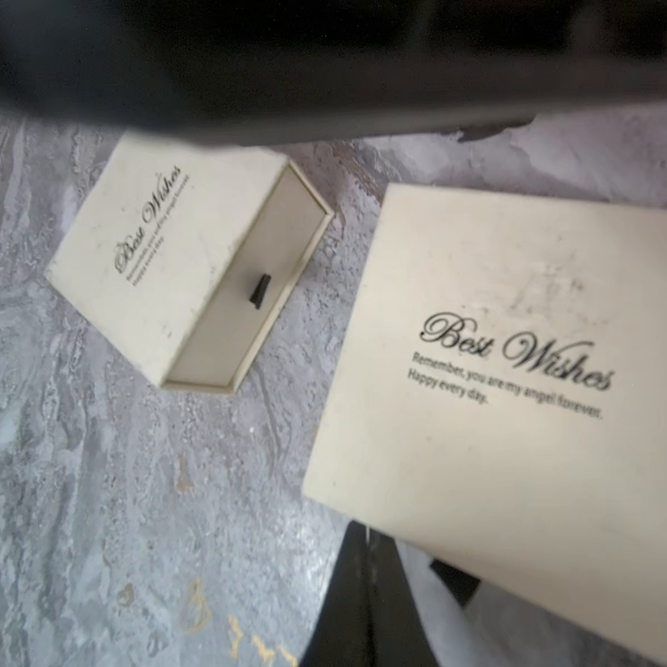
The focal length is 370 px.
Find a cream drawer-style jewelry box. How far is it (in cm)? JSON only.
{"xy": [197, 230], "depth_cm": 12.2}
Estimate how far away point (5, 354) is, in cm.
20.0
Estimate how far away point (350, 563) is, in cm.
7.8
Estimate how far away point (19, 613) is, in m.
0.160
